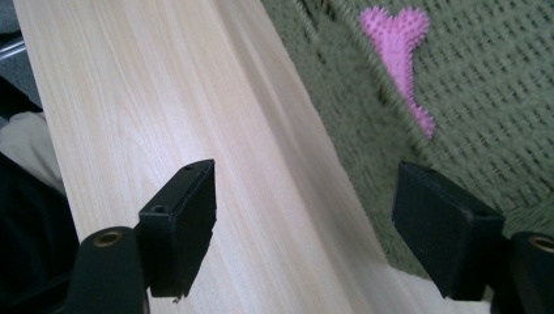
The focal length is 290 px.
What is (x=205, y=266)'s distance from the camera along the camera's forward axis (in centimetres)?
22.5

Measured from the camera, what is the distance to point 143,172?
0.248 m

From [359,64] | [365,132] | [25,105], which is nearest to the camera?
[359,64]

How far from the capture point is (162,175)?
24.5 centimetres

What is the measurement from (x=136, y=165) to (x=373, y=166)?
19.8cm

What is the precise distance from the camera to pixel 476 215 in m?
0.065

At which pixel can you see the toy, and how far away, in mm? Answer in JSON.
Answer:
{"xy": [399, 45], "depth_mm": 221}

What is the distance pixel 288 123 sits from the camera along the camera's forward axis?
0.248 metres

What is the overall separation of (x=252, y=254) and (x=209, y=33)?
20.9 centimetres

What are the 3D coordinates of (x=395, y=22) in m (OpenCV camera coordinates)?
(0.095, -0.107, 0.226)

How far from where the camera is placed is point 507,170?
0.718 feet

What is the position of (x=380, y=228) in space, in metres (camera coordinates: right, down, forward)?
(0.073, 0.050, 0.200)

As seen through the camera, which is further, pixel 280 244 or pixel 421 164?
pixel 280 244

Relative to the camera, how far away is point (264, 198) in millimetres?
234

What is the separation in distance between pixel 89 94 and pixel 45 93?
4.6cm

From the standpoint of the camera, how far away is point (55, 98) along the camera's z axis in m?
0.271

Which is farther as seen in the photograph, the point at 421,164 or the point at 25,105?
the point at 25,105

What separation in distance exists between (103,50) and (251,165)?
192mm
